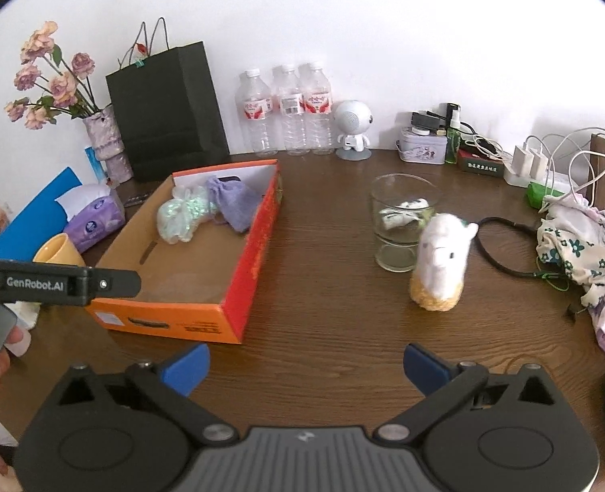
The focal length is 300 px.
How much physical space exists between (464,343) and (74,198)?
716 mm

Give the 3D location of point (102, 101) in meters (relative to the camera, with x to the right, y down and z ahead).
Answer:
(-0.595, -0.450, 0.668)

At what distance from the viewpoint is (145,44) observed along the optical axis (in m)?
0.560

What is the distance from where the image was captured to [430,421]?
53 mm

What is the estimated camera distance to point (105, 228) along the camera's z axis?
1.692ft

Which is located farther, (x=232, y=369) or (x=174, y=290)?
(x=174, y=290)

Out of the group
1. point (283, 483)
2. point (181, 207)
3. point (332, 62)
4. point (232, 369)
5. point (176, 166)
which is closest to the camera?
point (283, 483)

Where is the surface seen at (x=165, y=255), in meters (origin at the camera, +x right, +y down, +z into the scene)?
(-0.224, 0.012, 0.452)

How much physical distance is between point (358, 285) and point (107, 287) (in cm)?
28.6

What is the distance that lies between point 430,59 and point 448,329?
56.7 cm

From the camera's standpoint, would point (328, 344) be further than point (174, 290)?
No

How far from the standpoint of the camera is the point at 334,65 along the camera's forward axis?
57.8cm

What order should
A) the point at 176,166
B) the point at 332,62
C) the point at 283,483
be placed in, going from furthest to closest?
the point at 176,166 → the point at 332,62 → the point at 283,483

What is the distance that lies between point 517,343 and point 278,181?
0.426m

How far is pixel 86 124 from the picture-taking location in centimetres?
61.7

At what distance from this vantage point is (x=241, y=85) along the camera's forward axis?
63.9 centimetres

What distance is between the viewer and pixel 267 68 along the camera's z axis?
604 millimetres

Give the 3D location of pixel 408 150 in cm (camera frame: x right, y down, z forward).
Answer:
(22.9, -21.3, 60.2)

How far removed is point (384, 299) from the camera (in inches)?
13.45

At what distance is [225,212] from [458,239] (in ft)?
1.164

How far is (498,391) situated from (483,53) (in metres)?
0.717

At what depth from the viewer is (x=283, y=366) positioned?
29.0cm
